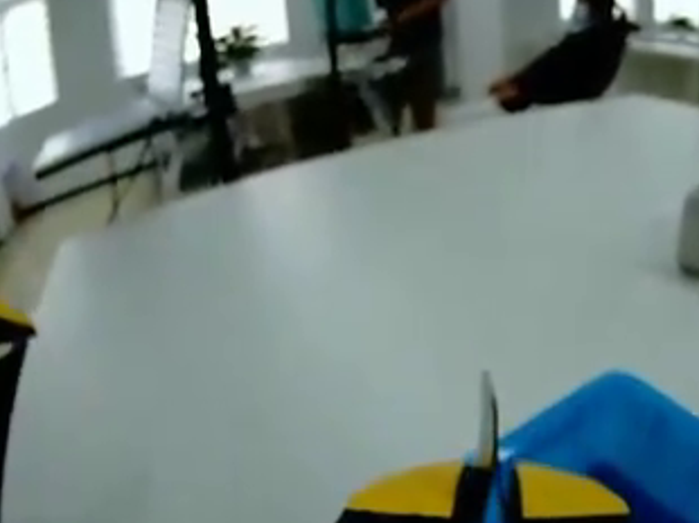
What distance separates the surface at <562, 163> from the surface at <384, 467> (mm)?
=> ~468 millimeters
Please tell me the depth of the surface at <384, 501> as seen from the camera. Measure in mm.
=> Approximately 85 millimeters.
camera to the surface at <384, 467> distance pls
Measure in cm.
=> The camera is 21.7 centimeters from the surface at <384, 467>.
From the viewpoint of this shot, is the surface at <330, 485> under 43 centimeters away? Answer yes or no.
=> yes
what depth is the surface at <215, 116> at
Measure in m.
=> 0.796 meters from the camera.
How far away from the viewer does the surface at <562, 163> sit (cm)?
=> 54.5 centimeters, roughly.
